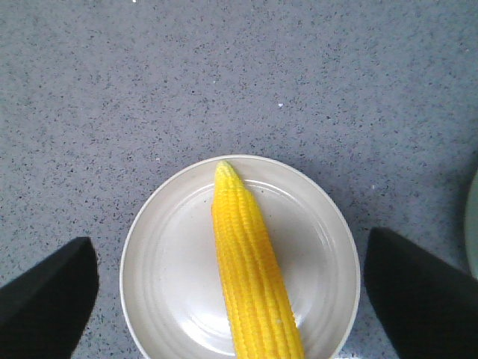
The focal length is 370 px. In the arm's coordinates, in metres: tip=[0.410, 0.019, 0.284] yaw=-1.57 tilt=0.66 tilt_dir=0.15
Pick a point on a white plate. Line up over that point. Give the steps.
White plate: pixel (169, 284)
Spot straight below the gripper: (250, 263)
Offset right in the image ≈ -0.072 m
Offset up in the image ≈ -0.017 m
Image right, in the arm's axes = (cos(yaw), sin(yaw)) = (cos(-1.57), sin(-1.57)) = (0.001, -1.000)
Image up, in the arm's axes = (-sin(yaw), cos(yaw)) = (1.000, 0.001)
Move = offset right × image right + offset up × image up = -0.072 × (0.001, -1.000) + (-0.017) × (1.000, 0.001) = (-0.017, 0.072) m
New position = tip + move = (0.410, 0.019) + (-0.017, 0.072) = (0.393, 0.091) m
Distance to move = √((-0.017)² + 0.072²) = 0.074 m
Lined up already (within 0.02 m)? 0.074 ≥ 0.02, so no
